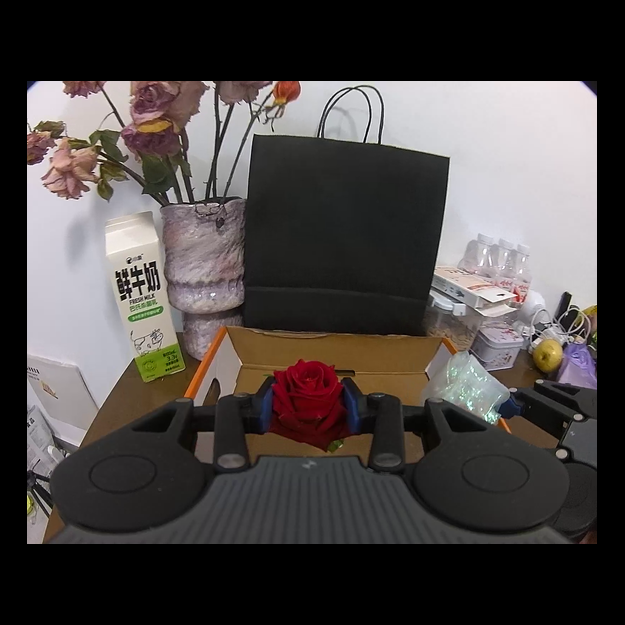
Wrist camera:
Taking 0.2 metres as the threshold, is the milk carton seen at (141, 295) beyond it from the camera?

Yes

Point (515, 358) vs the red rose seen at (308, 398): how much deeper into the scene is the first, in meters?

0.276

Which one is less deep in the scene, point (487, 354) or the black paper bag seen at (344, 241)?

black paper bag seen at (344, 241)

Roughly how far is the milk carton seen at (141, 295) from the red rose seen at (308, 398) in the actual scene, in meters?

0.275

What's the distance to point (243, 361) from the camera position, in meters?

0.382

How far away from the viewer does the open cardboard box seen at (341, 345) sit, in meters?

0.366

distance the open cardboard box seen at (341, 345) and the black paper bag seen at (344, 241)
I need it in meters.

0.140

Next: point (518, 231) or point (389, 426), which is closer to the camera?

point (389, 426)

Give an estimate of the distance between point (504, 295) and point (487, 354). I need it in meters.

0.120

